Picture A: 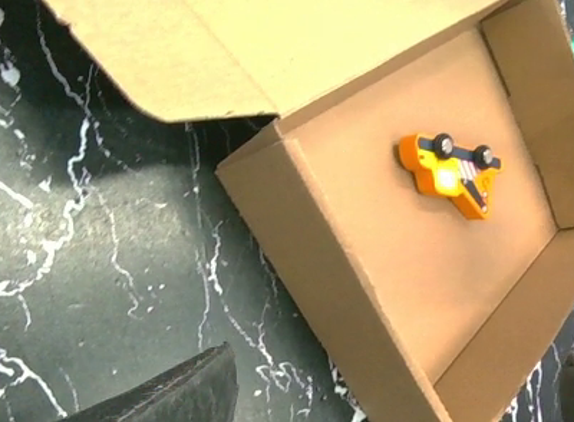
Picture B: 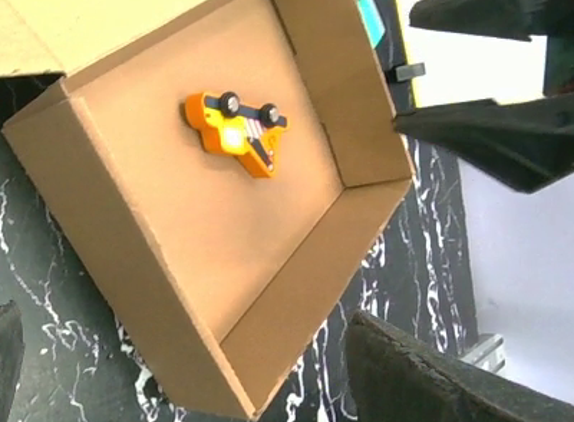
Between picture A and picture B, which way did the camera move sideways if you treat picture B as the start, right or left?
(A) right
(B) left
(B) left
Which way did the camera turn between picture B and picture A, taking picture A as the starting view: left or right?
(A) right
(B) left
(A) right
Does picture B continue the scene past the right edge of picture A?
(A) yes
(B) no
(A) yes
